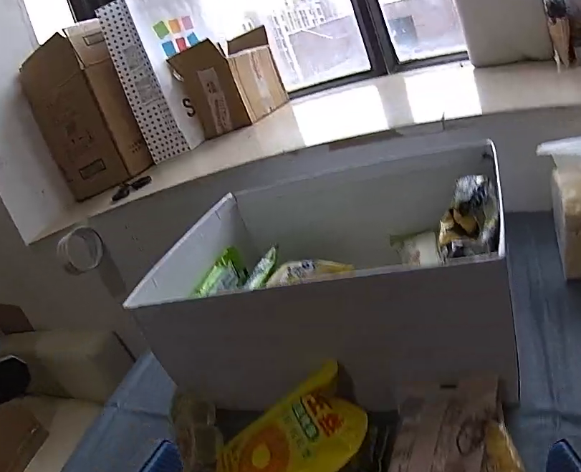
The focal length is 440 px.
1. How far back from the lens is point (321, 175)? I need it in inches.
17.5
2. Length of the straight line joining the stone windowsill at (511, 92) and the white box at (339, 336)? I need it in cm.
41.0
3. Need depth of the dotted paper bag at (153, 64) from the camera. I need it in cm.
85.8
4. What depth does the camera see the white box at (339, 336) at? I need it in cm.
26.9
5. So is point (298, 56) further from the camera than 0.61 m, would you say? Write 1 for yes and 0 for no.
1
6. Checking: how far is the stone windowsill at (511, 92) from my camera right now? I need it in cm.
48.6
